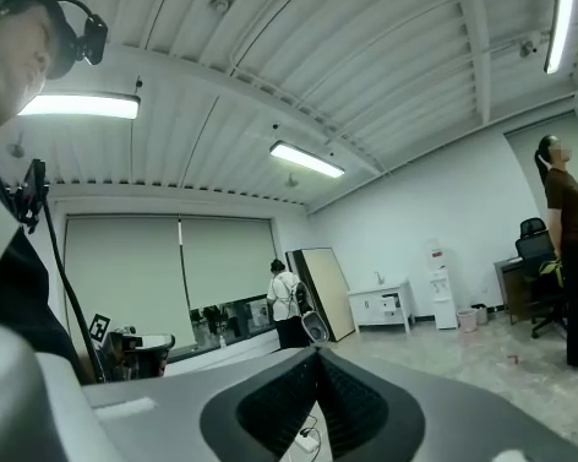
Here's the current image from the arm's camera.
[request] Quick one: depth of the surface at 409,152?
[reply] Around 255.9 cm
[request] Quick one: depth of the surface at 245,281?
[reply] Around 319.4 cm
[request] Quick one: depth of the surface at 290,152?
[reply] Around 196.8 cm
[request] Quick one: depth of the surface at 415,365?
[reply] Around 129.2 cm
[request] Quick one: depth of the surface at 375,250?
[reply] Around 319.4 cm
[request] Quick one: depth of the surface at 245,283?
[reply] Around 316.9 cm
